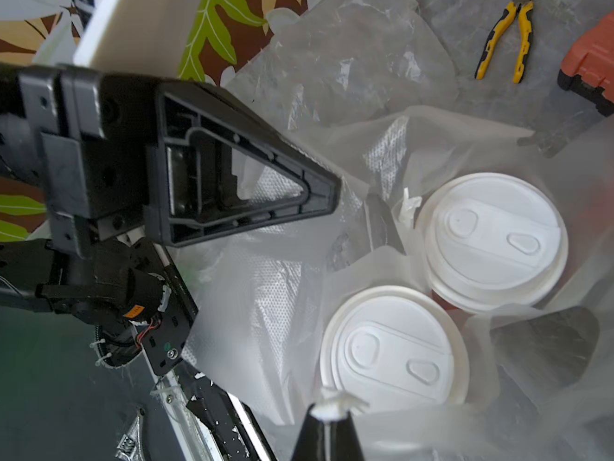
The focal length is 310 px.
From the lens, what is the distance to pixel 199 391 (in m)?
0.397

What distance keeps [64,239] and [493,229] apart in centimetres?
21.9

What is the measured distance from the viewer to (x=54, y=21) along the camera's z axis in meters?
0.452

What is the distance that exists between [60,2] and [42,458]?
22.61 inches

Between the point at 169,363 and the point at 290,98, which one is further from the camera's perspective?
the point at 290,98

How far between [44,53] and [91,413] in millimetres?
475

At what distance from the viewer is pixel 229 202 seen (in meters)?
0.162

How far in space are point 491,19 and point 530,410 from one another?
1.621 ft

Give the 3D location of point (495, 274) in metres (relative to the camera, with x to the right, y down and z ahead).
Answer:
(0.112, 0.025, 0.180)

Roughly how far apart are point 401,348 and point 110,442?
16.98 inches

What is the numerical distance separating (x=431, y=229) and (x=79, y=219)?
0.185m

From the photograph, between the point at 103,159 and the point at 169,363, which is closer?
the point at 103,159

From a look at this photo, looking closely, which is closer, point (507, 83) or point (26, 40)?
point (507, 83)

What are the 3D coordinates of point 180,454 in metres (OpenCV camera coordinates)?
(-0.153, 0.253, 0.375)

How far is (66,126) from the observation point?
0.373ft

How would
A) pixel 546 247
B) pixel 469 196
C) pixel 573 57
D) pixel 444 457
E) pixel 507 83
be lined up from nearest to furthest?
pixel 546 247
pixel 469 196
pixel 444 457
pixel 573 57
pixel 507 83

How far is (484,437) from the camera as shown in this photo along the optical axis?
29.2cm

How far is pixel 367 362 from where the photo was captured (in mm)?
180

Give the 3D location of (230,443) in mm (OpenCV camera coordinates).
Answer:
(-89, 235, 363)

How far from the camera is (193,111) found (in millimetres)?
129

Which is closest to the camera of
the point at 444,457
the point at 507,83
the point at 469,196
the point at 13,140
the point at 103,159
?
the point at 103,159

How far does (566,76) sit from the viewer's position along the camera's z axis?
1.224 feet

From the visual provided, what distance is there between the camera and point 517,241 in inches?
7.09
